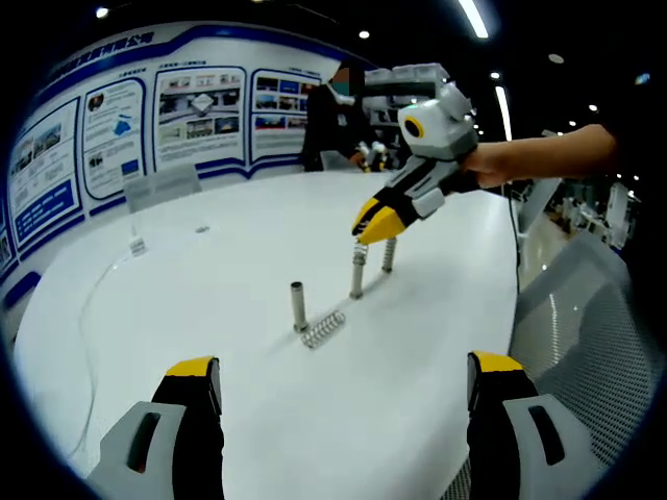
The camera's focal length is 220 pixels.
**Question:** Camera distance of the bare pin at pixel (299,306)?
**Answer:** Close to 205 millimetres.

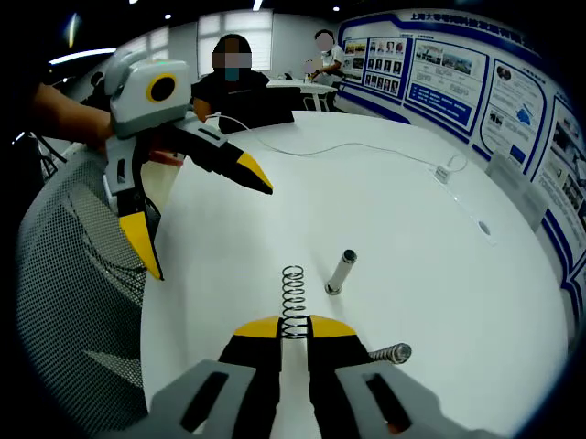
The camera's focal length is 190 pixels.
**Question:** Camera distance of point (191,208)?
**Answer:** Close to 247 millimetres.

